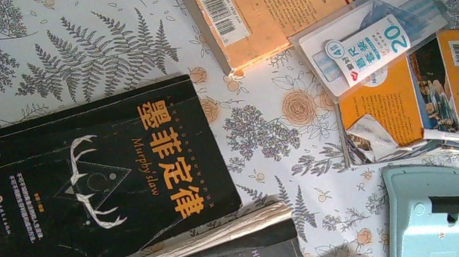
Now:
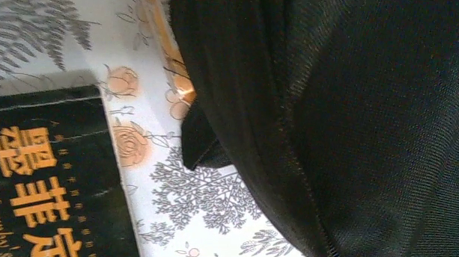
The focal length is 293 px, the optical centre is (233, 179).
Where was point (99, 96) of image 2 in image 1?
[189, 79]
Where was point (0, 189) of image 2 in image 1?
[143, 137]
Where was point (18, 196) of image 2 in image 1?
[153, 140]
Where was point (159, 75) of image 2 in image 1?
[217, 69]
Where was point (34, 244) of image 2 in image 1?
[165, 169]
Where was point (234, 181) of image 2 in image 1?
[276, 124]
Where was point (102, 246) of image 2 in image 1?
[204, 166]
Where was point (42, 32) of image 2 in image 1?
[153, 57]
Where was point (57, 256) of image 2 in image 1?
[178, 175]
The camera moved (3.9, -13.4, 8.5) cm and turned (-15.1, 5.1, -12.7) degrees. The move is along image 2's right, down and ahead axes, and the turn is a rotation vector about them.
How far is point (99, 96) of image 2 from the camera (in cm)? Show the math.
Same point in image 1: (189, 79)
Lens distortion: small
Corrected for the turn = (189, 79) rotated by (15.1, -5.1, 12.7) degrees = (190, -32)
Shift in y = -32 - 96 = -128 px
Pixels from centre = -32 - 179 = -211 px
Depth = (focal length × move down - pixels from centre × move ahead) / shift = (293 × (-13.4) - (-211) × 8.5) / (-128) = (-3926.2 - (-1793.5)) / (-128) = -2132.7 / (-128) = 16.7 cm
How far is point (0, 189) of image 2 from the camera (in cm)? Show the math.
Same point in image 1: (143, 137)
Lens distortion: small
Corrected for the turn = (143, 137) rotated by (15.1, -5.1, 12.7) degrees = (126, 26)
Shift in y = 26 - 189 = -163 px
Pixels from centre = 26 - 179 = -153 px
Depth = (focal length × move down - pixels from centre × move ahead) / shift = (293 × (-13.4) - (-153) × 8.5) / (-163) = (-3926.2 - (-1300.5)) / (-163) = -2625.7 / (-163) = 16.1 cm
